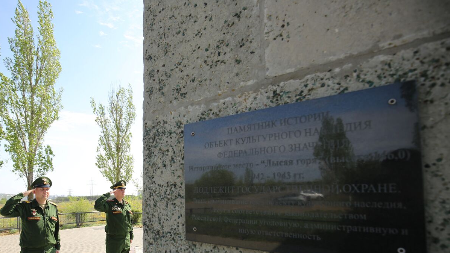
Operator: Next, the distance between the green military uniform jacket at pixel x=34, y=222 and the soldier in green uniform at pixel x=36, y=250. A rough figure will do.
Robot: 0.3 metres
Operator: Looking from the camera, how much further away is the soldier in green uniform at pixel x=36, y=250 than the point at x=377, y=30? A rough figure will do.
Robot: 2.0 metres
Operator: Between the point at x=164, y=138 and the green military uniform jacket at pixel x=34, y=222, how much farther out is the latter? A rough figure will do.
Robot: 1.3 metres
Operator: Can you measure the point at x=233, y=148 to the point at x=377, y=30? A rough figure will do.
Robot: 0.9 metres
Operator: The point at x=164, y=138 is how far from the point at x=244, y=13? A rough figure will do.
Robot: 0.9 metres
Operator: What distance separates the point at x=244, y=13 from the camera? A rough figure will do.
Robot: 1.8 metres
